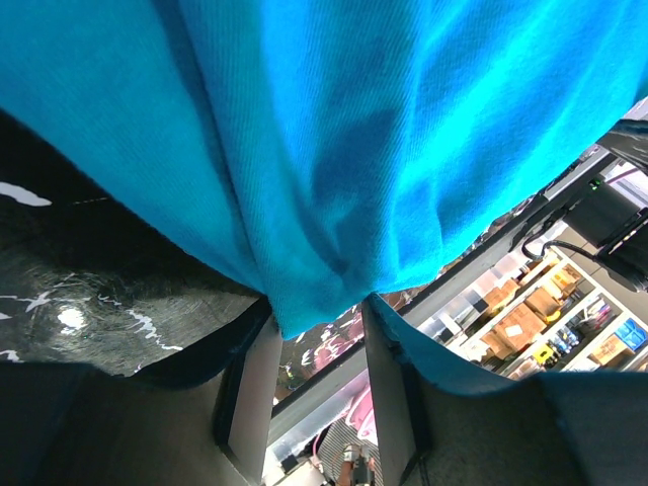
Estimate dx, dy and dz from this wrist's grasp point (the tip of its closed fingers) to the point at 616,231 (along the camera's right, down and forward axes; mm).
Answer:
(332, -37, 294)

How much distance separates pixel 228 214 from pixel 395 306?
261mm

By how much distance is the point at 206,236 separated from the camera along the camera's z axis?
0.086m

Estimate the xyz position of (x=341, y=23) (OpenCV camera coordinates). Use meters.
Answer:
(0.003, -0.037, 0.065)

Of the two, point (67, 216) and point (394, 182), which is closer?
point (67, 216)

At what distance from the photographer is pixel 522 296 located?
3.756m

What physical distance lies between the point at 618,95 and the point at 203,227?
0.139 m

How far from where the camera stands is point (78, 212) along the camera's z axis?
69mm

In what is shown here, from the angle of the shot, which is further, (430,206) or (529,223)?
(529,223)

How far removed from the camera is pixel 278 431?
0.422 m

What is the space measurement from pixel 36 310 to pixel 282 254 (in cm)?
5.3

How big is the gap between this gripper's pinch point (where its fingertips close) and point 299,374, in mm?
156

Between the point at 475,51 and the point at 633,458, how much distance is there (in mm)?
78

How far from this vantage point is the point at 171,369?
0.236 feet

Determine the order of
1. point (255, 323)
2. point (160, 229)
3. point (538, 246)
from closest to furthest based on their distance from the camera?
point (160, 229)
point (255, 323)
point (538, 246)

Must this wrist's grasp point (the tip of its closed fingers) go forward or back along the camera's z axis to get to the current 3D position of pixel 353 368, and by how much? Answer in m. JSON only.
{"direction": "forward", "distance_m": 0.270}

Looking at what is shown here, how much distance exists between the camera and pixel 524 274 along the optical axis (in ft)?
12.800

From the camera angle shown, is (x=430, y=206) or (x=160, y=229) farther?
(x=430, y=206)

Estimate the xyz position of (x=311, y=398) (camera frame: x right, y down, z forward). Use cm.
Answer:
(-1.4, 15.1, 39.3)

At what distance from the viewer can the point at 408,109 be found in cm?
8.1

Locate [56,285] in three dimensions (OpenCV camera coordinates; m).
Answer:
(-0.054, 0.008, 0.078)

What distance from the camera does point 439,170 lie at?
111 millimetres

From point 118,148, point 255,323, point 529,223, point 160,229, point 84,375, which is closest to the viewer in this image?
point 84,375

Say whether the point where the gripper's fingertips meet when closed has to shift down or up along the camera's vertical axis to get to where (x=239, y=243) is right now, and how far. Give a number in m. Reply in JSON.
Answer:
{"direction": "up", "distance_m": 0.020}

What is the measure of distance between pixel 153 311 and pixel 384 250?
6.6 cm

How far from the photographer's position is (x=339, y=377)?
1.336 ft

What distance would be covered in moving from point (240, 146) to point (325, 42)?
0.023 m
